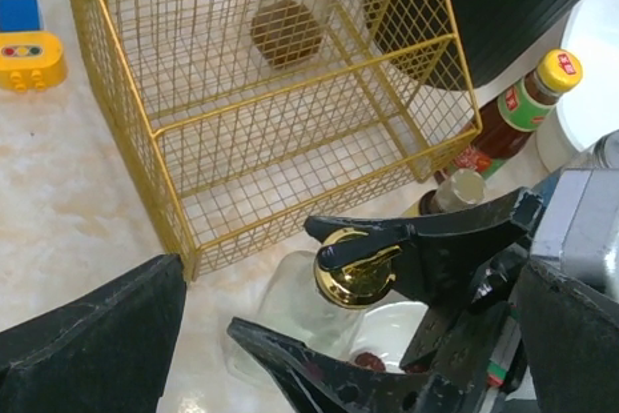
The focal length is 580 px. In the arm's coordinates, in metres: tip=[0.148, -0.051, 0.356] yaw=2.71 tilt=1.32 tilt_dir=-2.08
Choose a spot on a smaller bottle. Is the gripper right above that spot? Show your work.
Smaller bottle: at (466, 181)
Going straight down, the gripper lands at: (274, 352)
Error right in the image ≈ 0.144 m
Error up in the image ≈ 0.141 m
Image right, in the arm's axes = (cos(yaw), sin(yaw)) = (cos(2.71), sin(2.71)) = (-0.908, 0.418)
Image up, in the arm's axes = (-sin(yaw), cos(yaw)) = (-0.418, -0.908)
Move = error right × image right + error up × image up = 0.144 × (-0.908, 0.418) + 0.141 × (-0.418, -0.908) = (-0.190, -0.068) m
New position = tip + move = (0.148, -0.051) + (-0.190, -0.068) = (-0.042, -0.119) m
Distance to move = √((-0.190)² + (-0.068)²) = 0.202 m
Lined up (within 0.02 m)? 0.202 ≥ 0.02, so no
